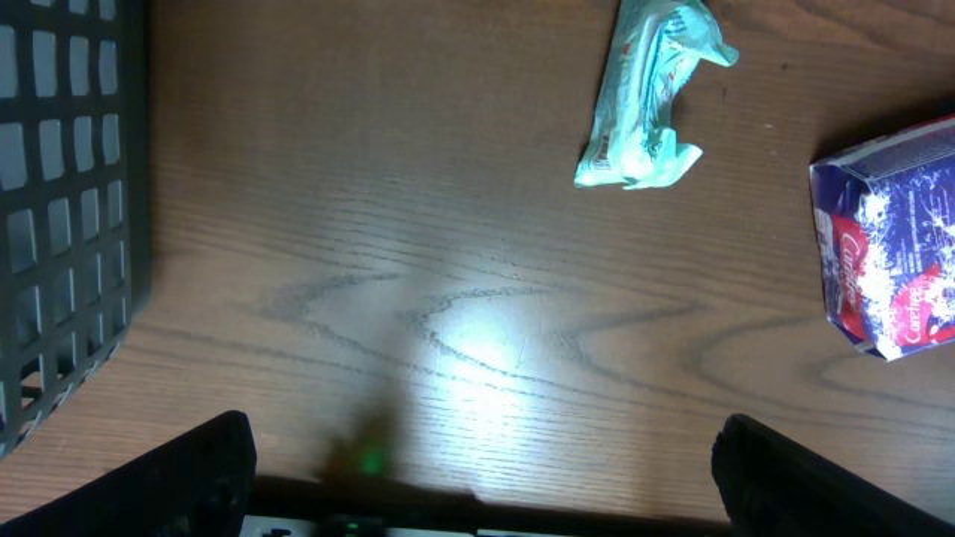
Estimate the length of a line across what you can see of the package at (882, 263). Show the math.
True size ~ 13.5 cm
Edge pixels: (882, 139), (882, 357)
Size in pixels = 357 - 139 = 218 px
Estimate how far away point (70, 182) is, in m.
0.230
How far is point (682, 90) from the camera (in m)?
0.300
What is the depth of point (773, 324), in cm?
35.5
